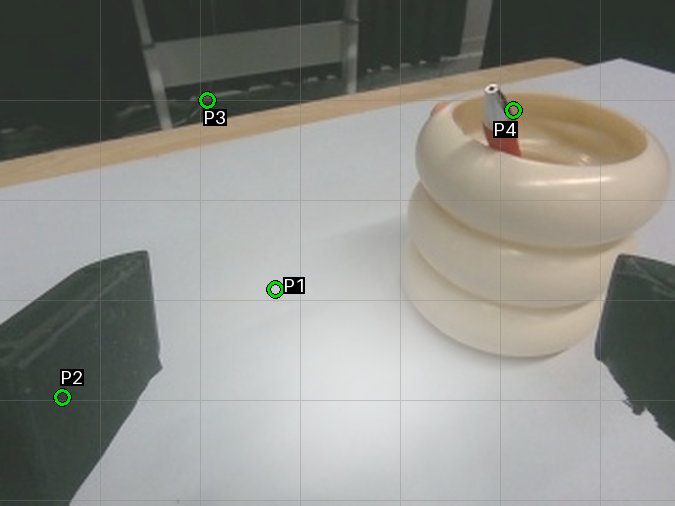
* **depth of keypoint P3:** 199.0 centimetres
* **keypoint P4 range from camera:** 23.2 centimetres
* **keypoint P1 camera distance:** 25.7 centimetres
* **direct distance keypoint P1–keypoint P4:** 15.7 centimetres
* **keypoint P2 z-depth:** 6.3 centimetres
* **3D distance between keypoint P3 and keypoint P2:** 211.3 centimetres
